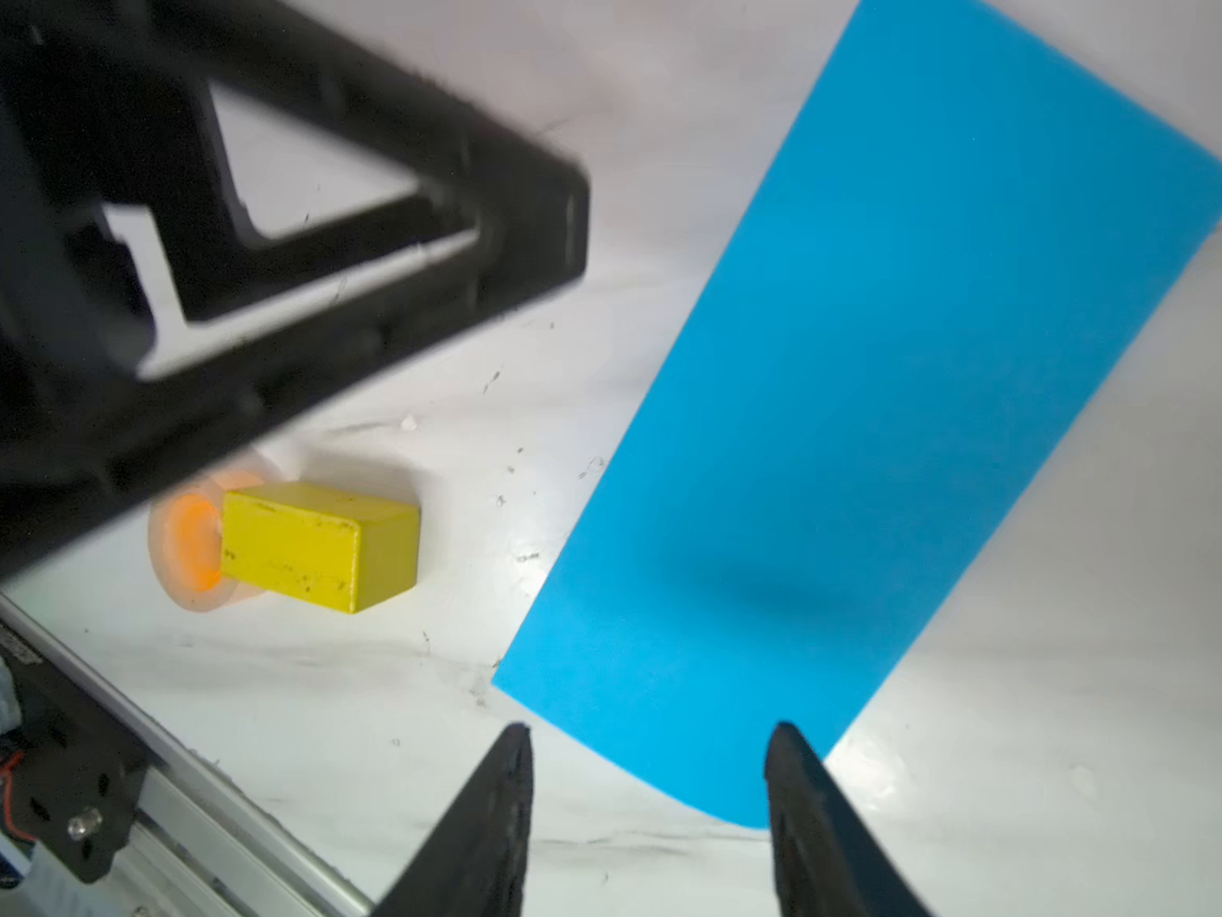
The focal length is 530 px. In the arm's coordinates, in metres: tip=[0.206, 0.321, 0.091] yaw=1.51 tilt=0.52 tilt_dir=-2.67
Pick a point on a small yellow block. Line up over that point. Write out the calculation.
Small yellow block: at (327, 546)
Spot straight below the gripper: (692, 643)
Offset right in the picture ≈ -0.118 m
Offset up in the picture ≈ 0.021 m
Picture right, in the arm's axes = (cos(yaw), sin(yaw)) = (cos(1.51), sin(1.51)) = (0.061, 0.998)
Picture up, in the arm's axes = (-sin(yaw), cos(yaw)) = (-0.998, 0.061)
Move = offset right * picture right + offset up * picture up = -0.118 * (0.061, 0.998) + 0.021 * (-0.998, 0.061) = (-0.028, -0.116) m
Target = tip + move = (0.206, 0.321) + (-0.028, -0.116) = (0.178, 0.205) m
Length of the move = sqrt((-0.028)^2 + (-0.116)^2) = 0.119 m
Lined up already (within 0.02 m)? 0.119 >= 0.02, so no
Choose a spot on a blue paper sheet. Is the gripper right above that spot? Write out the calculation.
Blue paper sheet: at (972, 229)
Spot straight below the gripper: (692, 643)
Offset right in the picture ≈ 0.067 m
Offset up in the picture ≈ 0.099 m
Picture right, in the arm's axes = (cos(yaw), sin(yaw)) = (cos(1.51), sin(1.51)) = (0.061, 0.998)
Picture up, in the arm's axes = (-sin(yaw), cos(yaw)) = (-0.998, 0.061)
Move = offset right * picture right + offset up * picture up = 0.067 * (0.061, 0.998) + 0.099 * (-0.998, 0.061) = (-0.095, 0.073) m
Target = tip + move = (0.206, 0.321) + (-0.095, 0.073) = (0.111, 0.394) m
Length of the move = sqrt((-0.095)^2 + 0.073^2) = 0.120 m
Lined up (within 0.02 m)? 0.120 >= 0.02, so no
